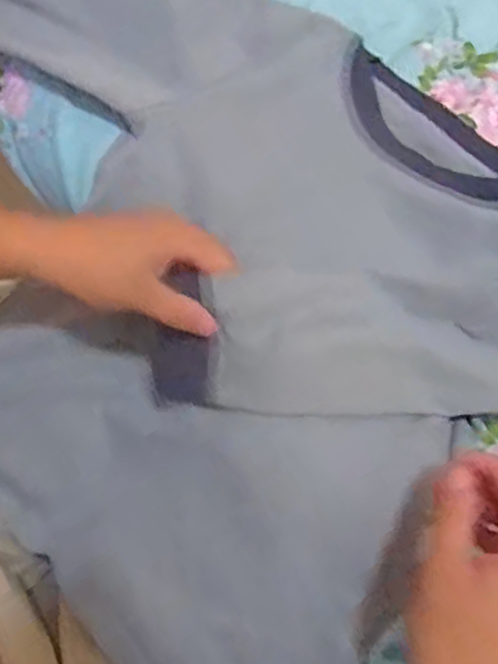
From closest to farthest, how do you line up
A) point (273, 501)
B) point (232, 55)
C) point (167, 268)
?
point (167, 268) → point (273, 501) → point (232, 55)

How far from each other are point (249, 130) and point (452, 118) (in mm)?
150

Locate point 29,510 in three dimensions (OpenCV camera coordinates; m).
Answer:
(-0.140, 0.111, 0.411)

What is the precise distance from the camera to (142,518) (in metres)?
0.41

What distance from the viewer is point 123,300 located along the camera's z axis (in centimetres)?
35.4

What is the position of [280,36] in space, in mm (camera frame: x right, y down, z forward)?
(20, -207, 450)

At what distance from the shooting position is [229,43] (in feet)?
1.44

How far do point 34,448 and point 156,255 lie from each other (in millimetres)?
156

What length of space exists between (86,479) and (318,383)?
0.16m

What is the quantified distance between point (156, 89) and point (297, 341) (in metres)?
0.19

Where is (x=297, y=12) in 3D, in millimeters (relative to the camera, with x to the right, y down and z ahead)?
(33, -228, 458)

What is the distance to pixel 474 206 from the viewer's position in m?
0.44

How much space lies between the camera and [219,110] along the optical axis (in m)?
0.43

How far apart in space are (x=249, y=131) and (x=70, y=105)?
127 millimetres

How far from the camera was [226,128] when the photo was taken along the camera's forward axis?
435 mm

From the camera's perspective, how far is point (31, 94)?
1.463ft

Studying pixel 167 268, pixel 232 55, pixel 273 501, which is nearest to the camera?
pixel 167 268

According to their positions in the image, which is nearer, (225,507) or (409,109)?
(225,507)

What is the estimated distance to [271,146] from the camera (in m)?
0.44

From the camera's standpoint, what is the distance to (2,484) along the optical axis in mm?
410

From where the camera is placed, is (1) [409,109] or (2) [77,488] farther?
(1) [409,109]

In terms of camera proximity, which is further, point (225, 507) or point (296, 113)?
point (296, 113)

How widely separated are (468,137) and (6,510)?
1.313 feet
